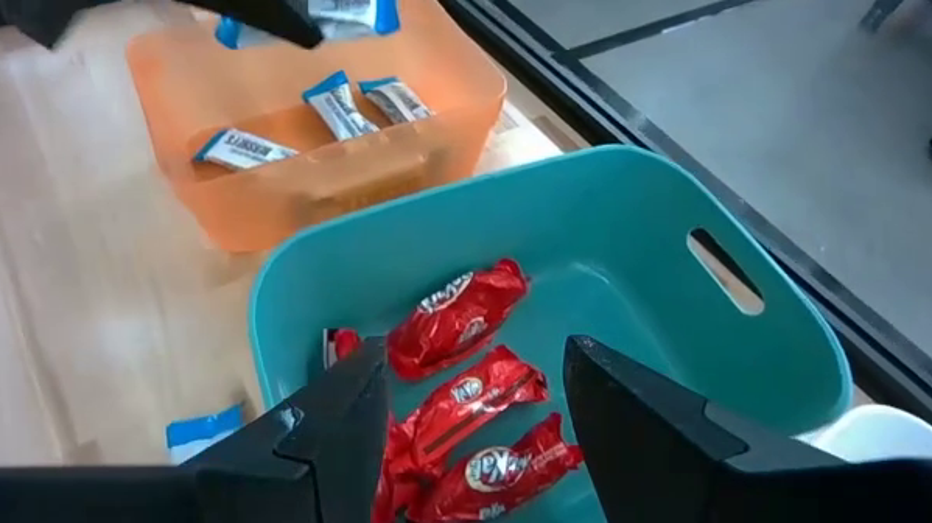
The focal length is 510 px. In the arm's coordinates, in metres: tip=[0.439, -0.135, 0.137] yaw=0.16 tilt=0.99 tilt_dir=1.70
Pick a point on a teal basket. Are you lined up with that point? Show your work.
Teal basket: pixel (756, 366)
Where the gripper would land if it went straight down: (455, 495)
Gap right in the picture ≈ 0.129 m
Gap up in the picture ≈ 0.048 m
Picture right, in the arm's axes = (cos(yaw), sin(yaw)) = (cos(0.16), sin(0.16)) = (0.987, 0.159)
Picture up, in the arm's axes = (-sin(yaw), cos(yaw)) = (-0.159, 0.987)
Move = gap right × picture right + gap up × picture up = 0.129 × (0.987, 0.159) + 0.048 × (-0.159, 0.987) = (0.120, 0.068) m
Target = tip + move = (0.439, -0.135) + (0.120, 0.068) = (0.559, -0.067) m
Distance to move = √(0.120² + 0.068²) = 0.138 m
Lined up (within 0.02 m)? 0.138 ≥ 0.02, so no
